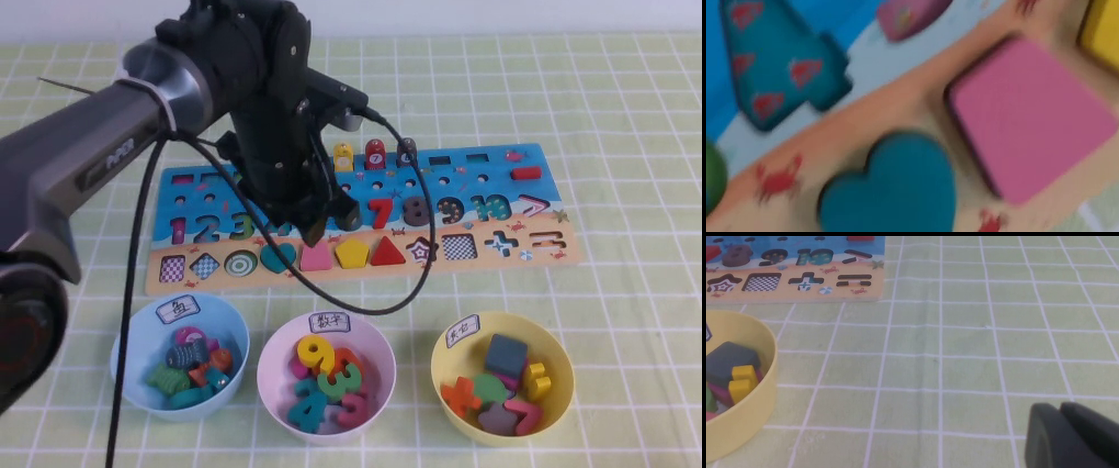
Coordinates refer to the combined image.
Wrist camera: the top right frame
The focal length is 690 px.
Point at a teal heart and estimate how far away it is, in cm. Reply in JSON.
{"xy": [892, 200], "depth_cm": 18.0}
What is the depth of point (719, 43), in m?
0.178
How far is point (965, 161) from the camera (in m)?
0.182
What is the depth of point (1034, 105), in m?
0.171
